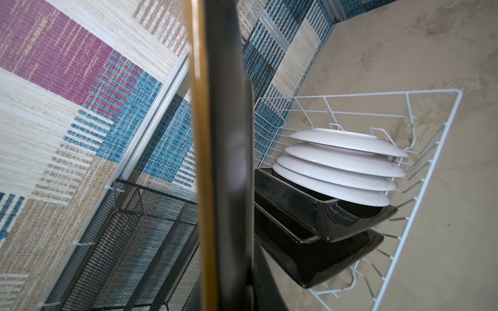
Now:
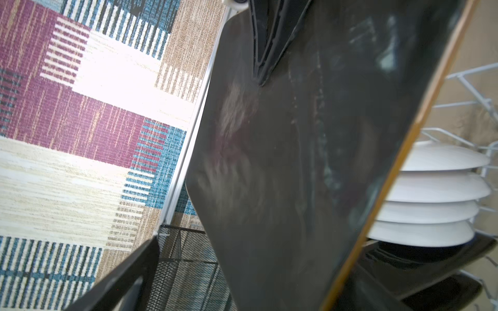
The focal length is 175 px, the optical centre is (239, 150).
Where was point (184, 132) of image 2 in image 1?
[158, 83]
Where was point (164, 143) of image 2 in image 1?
[133, 88]
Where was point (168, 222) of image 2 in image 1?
[124, 178]
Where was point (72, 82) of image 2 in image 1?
out of view
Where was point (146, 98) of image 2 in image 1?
[118, 26]
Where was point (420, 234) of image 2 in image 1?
[366, 197]
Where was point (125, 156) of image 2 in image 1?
[78, 90]
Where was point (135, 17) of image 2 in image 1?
out of view
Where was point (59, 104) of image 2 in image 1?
out of view
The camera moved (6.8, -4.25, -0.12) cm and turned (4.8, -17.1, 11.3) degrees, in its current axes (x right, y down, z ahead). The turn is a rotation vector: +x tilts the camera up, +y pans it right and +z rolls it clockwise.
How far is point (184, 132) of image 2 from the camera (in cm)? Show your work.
In image 1: (158, 83)
Lens distortion: small
Corrected for the turn = (158, 83) rotated by (-4.8, 17.1, -11.3) degrees = (208, 115)
Parallax in x = 208 - 184 = 24 px
Pixels from centre = 208 - 239 = -31 px
Depth = (focal length * move right - pixels from centre * move ahead) / parallax = (175 * 6.8 - (-31) * (-0.12)) / 24 = (1190 - 3.72) / 24 = 1186.28 / 24 = 49.4 cm
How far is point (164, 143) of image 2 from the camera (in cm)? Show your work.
In image 1: (133, 88)
Lens distortion: small
Corrected for the turn = (133, 88) rotated by (-4.8, 17.1, -11.3) degrees = (189, 125)
Parallax in x = 189 - 164 = 25 px
Pixels from centre = 189 - 239 = -50 px
Depth = (focal length * move right - pixels from centre * move ahead) / parallax = (175 * 6.8 - (-50) * (-0.12)) / 25 = (1190 - 6) / 25 = 1184 / 25 = 47.4 cm
